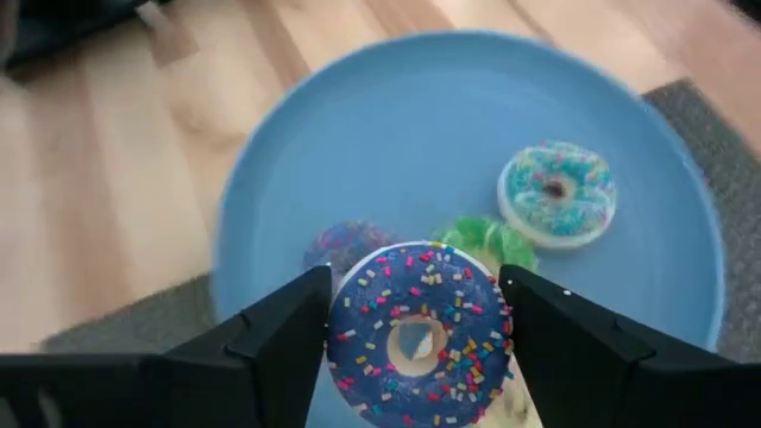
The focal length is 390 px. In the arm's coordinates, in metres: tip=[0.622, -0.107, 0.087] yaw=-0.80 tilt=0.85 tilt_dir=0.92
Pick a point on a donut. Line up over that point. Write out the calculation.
Donut: at (419, 297)
Spot straight below the gripper: (418, 285)
Gap right in the image: about 0.002 m
Gap up in the image: about -0.007 m
Image right, in the arm's axes = (cos(yaw), sin(yaw)) = (cos(-0.80), sin(-0.80)) = (0.697, -0.717)
Image up, in the arm's axes = (-sin(yaw), cos(yaw)) = (0.717, 0.697)
Move = gap right * image right + gap up * image up = 0.002 * (0.697, -0.717) + (-0.007) * (0.717, 0.697) = (-0.004, -0.006) m
Goal = tip + move = (0.622, -0.107) + (-0.004, -0.006) = (0.618, -0.113) m
Distance to move = sqrt((-0.004)^2 + (-0.006)^2) = 0.007 m
Already lined up (within 0.02 m)? 0.007 < 0.02, so yes
